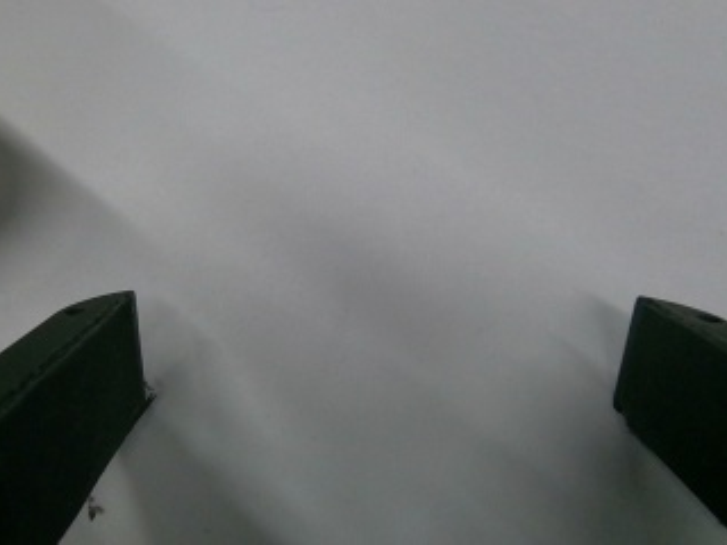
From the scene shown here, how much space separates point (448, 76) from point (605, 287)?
0.070 m

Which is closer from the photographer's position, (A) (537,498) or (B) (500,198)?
(A) (537,498)

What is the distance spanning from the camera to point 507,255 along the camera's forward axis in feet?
0.375

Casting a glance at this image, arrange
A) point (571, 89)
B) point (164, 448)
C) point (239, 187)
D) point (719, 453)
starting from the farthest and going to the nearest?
point (571, 89), point (239, 187), point (164, 448), point (719, 453)

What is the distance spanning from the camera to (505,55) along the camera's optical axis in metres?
0.143

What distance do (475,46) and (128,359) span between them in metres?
0.125

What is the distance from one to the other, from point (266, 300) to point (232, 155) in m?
0.041

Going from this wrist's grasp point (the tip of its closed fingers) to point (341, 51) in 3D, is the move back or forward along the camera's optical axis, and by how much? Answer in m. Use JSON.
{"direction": "forward", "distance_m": 0.028}

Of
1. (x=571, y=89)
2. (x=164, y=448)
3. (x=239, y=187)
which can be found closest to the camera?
(x=164, y=448)

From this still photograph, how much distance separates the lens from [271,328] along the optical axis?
10.3 centimetres

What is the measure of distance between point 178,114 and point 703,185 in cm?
13.3

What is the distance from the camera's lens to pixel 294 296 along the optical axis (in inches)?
4.20

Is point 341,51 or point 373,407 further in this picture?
point 341,51

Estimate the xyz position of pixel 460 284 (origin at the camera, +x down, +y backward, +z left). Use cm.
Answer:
(0.3, -11.0, -2.1)

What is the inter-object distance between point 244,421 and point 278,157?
0.064m

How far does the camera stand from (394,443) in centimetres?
9.5

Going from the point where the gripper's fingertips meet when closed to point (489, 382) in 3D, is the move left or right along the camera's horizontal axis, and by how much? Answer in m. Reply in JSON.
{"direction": "right", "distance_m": 0.024}

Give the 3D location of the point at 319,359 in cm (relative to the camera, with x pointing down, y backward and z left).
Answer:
(1.8, -10.1, 0.9)

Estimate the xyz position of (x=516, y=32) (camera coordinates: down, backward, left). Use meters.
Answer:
(-0.070, -0.147, -0.045)

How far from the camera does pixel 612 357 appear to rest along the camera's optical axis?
0.105 m

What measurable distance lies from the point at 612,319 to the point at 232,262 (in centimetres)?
8.3

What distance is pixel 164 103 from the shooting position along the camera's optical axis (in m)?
0.129

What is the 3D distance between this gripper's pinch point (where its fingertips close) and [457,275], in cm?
2.1

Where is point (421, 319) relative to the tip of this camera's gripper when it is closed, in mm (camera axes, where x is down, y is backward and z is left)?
(3, 7, -11)

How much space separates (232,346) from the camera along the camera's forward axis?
10.1 centimetres

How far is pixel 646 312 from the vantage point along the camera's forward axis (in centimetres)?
8.0

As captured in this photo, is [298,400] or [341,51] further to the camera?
[341,51]
